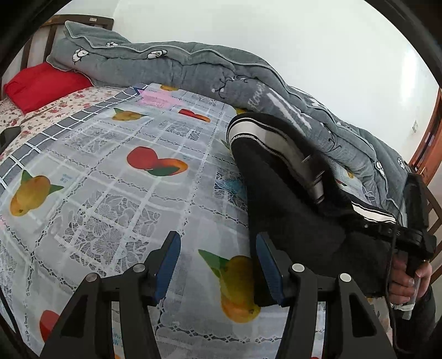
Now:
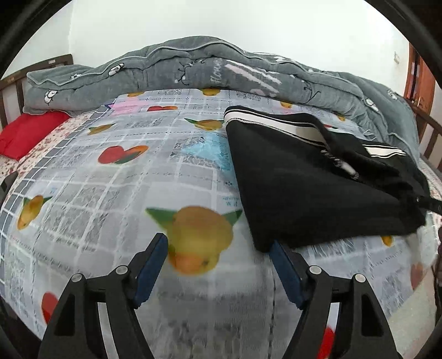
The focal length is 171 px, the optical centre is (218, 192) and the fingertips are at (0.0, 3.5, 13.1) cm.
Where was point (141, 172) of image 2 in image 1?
[185, 199]
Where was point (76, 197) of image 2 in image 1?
[100, 203]
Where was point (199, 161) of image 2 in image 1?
[241, 204]
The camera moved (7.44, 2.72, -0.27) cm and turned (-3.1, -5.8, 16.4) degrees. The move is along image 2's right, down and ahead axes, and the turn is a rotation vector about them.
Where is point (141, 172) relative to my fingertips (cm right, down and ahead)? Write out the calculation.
In image 1: (185, 199)
Lens distortion: too large to triangulate
Depth ≈ 18.6 cm
Right of the camera ≈ -9.1 cm
Down from the camera ≈ -2.3 cm
Offset = (right, down, depth) - fingertips = (-9.1, -2.3, 18.6) - (0.0, 3.5, 13.1) = (-9.1, -5.8, 5.5) cm
Between the fingers? no
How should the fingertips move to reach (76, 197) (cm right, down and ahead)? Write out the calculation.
In image 1: (100, 203)
Lens distortion: too large to triangulate
Depth ≈ 15.0 cm
Right of the camera ≈ -16.7 cm
Down from the camera ≈ 0.6 cm
Offset = (right, down, depth) - fingertips = (-16.7, 0.6, 15.0) - (0.0, 3.5, 13.1) = (-16.7, -2.9, 1.9) cm
Between the fingers? no
